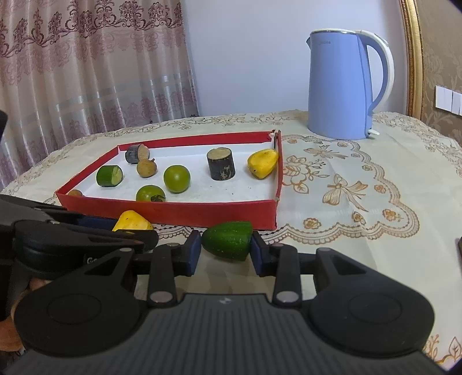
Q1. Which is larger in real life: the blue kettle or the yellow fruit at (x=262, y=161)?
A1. blue kettle

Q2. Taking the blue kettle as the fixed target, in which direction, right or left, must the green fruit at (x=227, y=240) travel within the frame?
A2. right

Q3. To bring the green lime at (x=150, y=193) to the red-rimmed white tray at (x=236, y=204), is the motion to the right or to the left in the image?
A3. right

